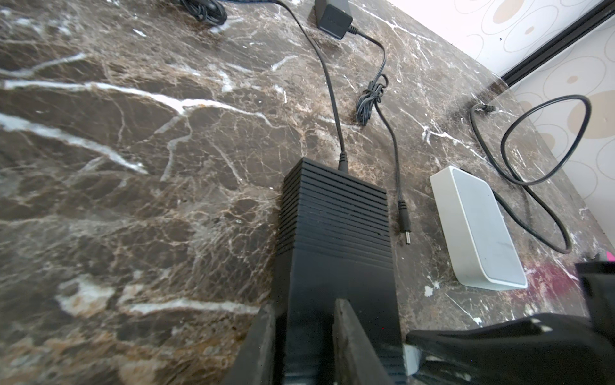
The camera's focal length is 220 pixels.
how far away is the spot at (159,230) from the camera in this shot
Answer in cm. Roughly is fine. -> roughly 10 cm
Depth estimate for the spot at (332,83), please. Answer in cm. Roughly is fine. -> roughly 22 cm
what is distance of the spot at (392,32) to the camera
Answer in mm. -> roughly 363 mm
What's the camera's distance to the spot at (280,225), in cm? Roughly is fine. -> roughly 12 cm
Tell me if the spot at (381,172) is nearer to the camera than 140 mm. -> no
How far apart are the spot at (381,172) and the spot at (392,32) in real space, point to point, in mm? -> roughly 298 mm
